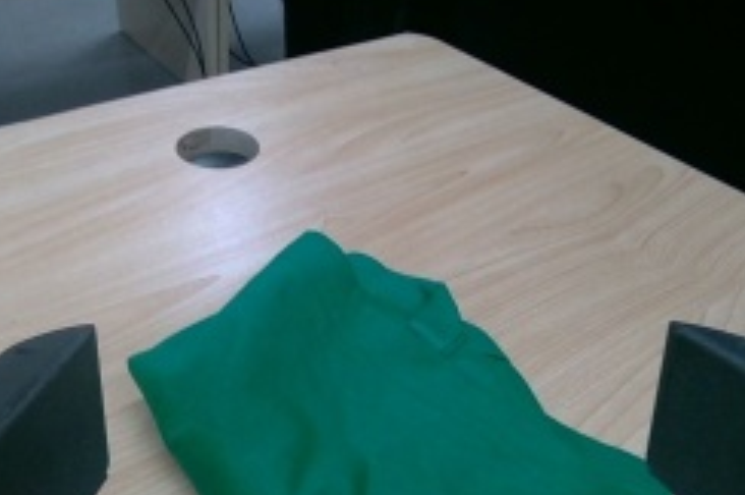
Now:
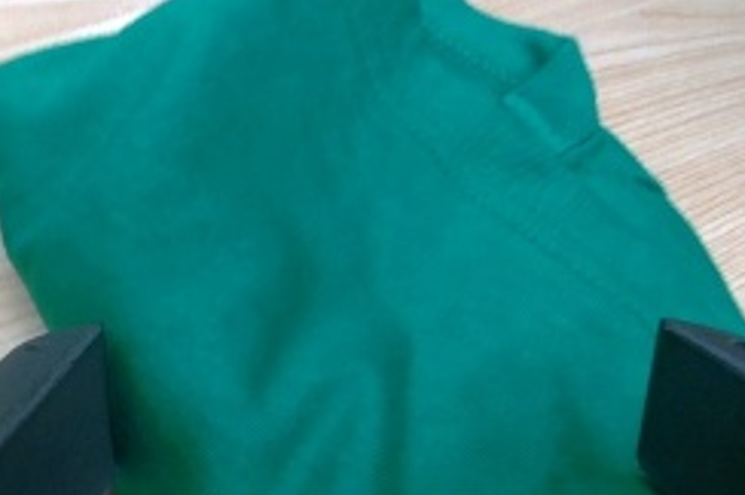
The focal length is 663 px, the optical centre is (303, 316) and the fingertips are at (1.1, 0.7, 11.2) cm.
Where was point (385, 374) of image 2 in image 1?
[353, 480]
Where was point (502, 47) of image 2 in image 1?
[406, 292]
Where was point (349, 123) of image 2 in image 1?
[325, 352]
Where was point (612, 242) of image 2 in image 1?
[471, 396]
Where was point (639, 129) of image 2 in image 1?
[508, 315]
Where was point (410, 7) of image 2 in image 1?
[351, 281]
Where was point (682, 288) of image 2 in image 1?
[511, 416]
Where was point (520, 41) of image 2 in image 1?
[416, 287]
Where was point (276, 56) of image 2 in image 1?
[283, 325]
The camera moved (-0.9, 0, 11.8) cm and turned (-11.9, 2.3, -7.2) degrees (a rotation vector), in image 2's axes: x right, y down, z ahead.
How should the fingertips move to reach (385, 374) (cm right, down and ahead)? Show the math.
Match in image 1: (353, 480)
Lens distortion: small
Without the rotation = (353, 480) rotated by (11.9, -2.3, 7.2) degrees = (313, 342)
Shift in x = 313 - 385 = -72 px
Pixels from centre = 313 - 303 = 10 px
Depth = (focal length * move right - pixels from centre * move ahead) / shift = (663 * (-0.9) - 10 * 11.8) / (-72) = (-596.7 - 118) / (-72) = -714.7 / (-72) = 9.9 cm
Right of the camera = (x - centre x) * depth / focal length = (385 - 303) * 9.9 / 663 = 1.2 cm
Down from the camera = (y - centre y) * depth / focal length = (374 - 316) * 9.9 / 663 = 0.9 cm
Offset = (right, down, depth) - fingertips = (1.2, 0.9, 9.9) - (1.1, 0.7, 11.2) = (0.1, 0.2, -1.3) cm
Is that point where the fingertips would close? yes
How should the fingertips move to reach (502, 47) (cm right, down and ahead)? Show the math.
Match in image 1: (406, 292)
Lens distortion: small
Without the rotation = (406, 292) rotated by (11.9, -2.3, 7.2) degrees = (392, 164)
Shift in y = 164 - 47 = 117 px
Pixels from centre = 164 - 316 = -152 px
Depth = (focal length * move down - pixels from centre * move ahead) / shift = (663 * 0 - (-152) * 11.8) / 117 = (0 - (-1793.6)) / 117 = 1793.6 / 117 = 15.3 cm
Right of the camera = (x - centre x) * depth / focal length = (502 - 303) * 15.3 / 663 = 4.6 cm
Down from the camera = (y - centre y) * depth / focal length = (47 - 316) * 15.3 / 663 = -6.2 cm
Offset = (right, down, depth) - fingertips = (4.6, -6.2, 15.3) - (1.1, 0.7, 11.2) = (3.5, -6.9, 4.1) cm
Is that point where the fingertips would close? no
